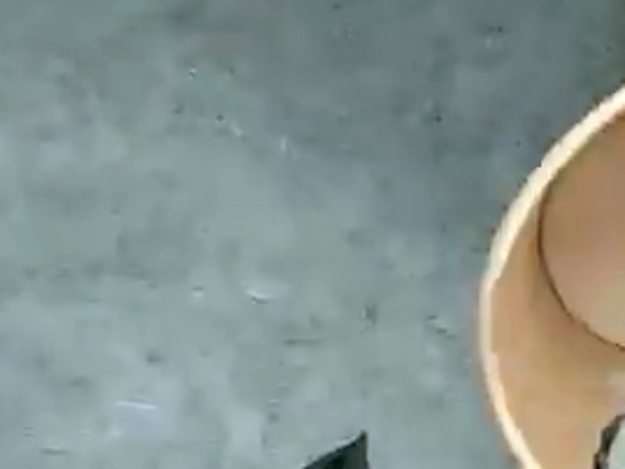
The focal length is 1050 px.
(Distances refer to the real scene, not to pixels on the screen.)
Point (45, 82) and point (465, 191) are 9 cm apart.
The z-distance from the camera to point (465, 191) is 22 cm.
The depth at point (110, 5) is 23 cm.
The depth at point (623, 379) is 22 cm.
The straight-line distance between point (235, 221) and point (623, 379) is 9 cm.
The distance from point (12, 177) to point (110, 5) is 4 cm.
